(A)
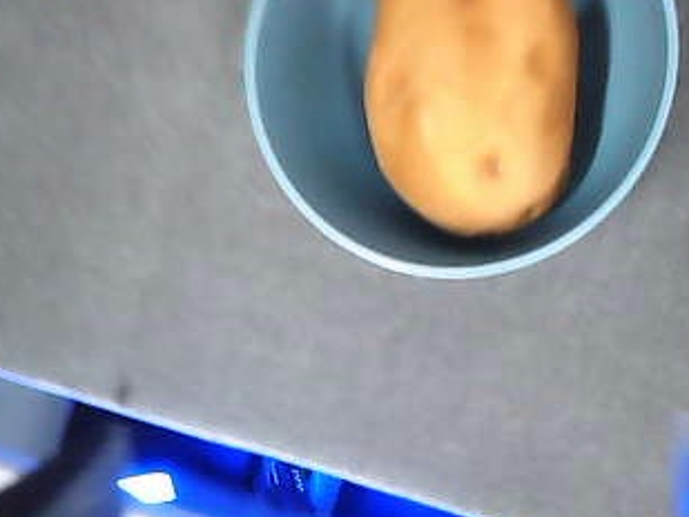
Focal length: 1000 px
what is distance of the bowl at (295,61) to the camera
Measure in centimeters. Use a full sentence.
Seen from the camera, the bowl at (295,61) lies at a depth of 30.5 cm.
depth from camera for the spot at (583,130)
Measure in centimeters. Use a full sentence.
From the viewpoint of this photo, the spot at (583,130) is 31.3 cm away.
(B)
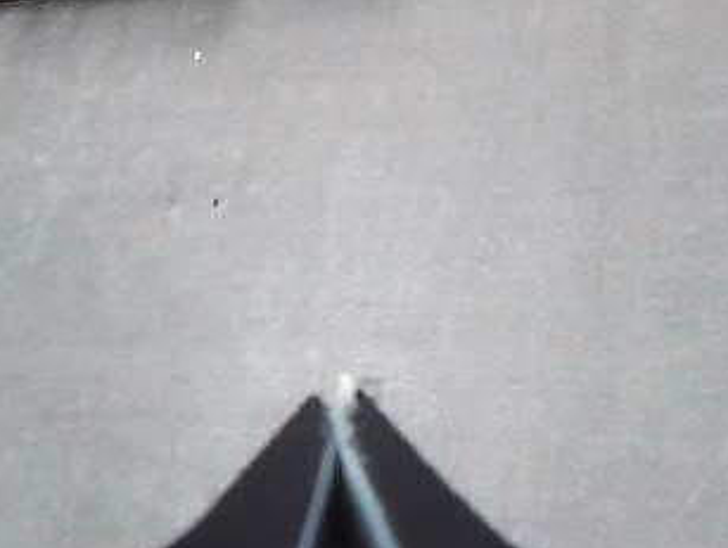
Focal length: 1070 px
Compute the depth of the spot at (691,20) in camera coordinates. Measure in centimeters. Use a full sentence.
The spot at (691,20) sits 50.6 cm from the camera.
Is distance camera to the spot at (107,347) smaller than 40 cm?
no
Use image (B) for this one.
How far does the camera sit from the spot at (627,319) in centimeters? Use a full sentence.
The image puts the spot at (627,319) at a depth of 44.5 cm.
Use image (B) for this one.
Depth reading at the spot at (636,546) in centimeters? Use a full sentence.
The distance from the camera to the spot at (636,546) is 40.2 cm.
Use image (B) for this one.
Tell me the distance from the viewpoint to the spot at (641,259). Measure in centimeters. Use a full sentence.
Seen from the camera, the spot at (641,259) lies at a depth of 45.5 cm.
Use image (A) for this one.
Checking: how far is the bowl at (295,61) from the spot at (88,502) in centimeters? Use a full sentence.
A string stretched from the bowl at (295,61) to the spot at (88,502) would measure 21.0 cm.
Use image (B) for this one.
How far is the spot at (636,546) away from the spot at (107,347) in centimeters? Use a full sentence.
Measured point to point, the spot at (636,546) and the spot at (107,347) are 25.3 cm apart.
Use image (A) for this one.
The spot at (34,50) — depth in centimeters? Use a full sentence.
The distance between the lens and the spot at (34,50) is 37.2 cm.
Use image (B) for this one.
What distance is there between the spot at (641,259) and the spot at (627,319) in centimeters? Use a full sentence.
The distance separating the spot at (641,259) and the spot at (627,319) is roughly 2.8 cm.
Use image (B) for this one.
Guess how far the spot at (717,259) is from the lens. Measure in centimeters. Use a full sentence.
Measured from the camera, the spot at (717,259) is 44.6 cm away.
